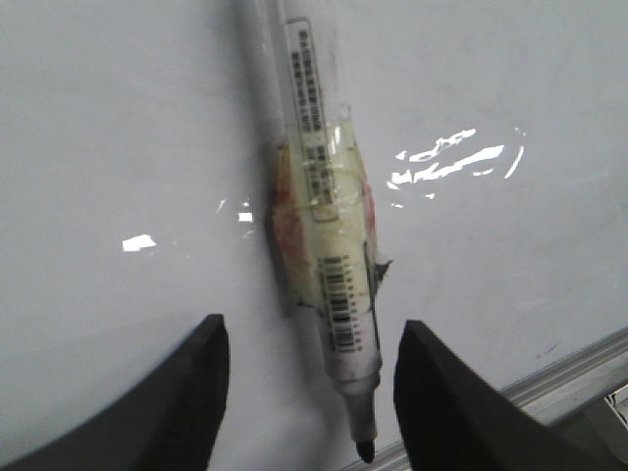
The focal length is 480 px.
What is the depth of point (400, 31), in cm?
14.9
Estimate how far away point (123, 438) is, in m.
0.07
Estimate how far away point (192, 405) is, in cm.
8.4
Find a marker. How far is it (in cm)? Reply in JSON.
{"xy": [324, 213], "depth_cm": 11.4}
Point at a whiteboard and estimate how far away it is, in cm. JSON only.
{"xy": [489, 105], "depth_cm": 16.5}
